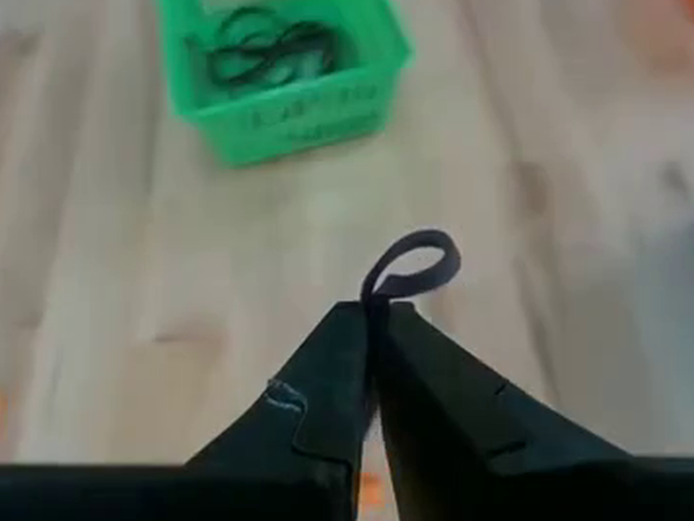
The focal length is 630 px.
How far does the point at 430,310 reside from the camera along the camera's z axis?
281mm

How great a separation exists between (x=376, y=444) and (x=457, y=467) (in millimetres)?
193

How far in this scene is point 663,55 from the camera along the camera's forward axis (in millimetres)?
346

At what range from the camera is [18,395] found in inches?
10.84

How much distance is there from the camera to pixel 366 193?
0.316 meters

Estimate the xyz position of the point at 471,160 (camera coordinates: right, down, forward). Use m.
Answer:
(0.062, -0.051, 0.320)

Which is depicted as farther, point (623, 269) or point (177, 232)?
point (177, 232)

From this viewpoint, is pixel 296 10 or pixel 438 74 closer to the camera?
pixel 438 74

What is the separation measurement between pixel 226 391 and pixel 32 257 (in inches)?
5.05

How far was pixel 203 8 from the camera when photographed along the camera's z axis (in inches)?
15.11

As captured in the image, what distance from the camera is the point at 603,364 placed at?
263mm

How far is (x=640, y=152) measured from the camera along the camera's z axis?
1.032 feet

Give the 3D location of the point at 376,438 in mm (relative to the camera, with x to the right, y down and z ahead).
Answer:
(11, 70, 255)

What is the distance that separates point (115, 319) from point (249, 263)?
0.219 ft

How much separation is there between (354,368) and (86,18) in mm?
410

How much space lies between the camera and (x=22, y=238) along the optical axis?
0.319 meters

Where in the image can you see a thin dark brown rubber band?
(413, 263)

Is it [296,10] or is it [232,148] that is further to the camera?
[296,10]
